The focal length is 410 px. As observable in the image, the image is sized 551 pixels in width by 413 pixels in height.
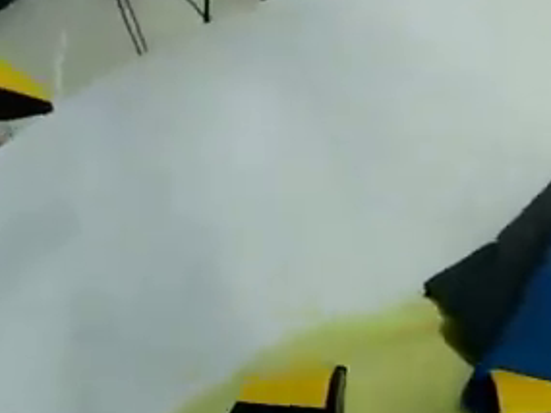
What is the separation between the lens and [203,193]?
0.214 m

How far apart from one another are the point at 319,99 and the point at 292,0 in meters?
0.161

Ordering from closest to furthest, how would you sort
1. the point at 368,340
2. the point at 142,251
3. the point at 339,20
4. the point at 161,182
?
the point at 368,340
the point at 142,251
the point at 161,182
the point at 339,20

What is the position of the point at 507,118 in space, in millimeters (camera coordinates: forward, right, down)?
(192, 124, -48)

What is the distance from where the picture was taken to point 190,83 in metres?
0.288

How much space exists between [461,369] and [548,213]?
7.4 cm

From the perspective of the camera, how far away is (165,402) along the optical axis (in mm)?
151

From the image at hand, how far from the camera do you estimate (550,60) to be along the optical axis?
215 mm

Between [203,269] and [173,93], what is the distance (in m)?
0.153

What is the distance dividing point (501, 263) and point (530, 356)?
0.037 m

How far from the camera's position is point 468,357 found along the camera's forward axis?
0.124m

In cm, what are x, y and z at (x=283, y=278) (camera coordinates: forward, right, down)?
(17.1, 0.3, 3.0)

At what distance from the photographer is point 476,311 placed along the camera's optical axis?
0.125 m

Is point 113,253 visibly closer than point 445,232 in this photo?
No

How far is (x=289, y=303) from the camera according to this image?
0.163 metres

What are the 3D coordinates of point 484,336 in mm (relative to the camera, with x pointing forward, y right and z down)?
(121, 68, 46)

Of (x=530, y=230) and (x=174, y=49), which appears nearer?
(x=530, y=230)

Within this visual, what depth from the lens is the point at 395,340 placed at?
0.447 feet

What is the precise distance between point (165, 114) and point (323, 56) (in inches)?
4.56

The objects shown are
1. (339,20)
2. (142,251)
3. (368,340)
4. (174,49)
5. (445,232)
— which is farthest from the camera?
(174,49)

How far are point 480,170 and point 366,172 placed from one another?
0.182 ft

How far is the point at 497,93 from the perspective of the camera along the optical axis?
206mm

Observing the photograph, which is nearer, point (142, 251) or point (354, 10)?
point (142, 251)
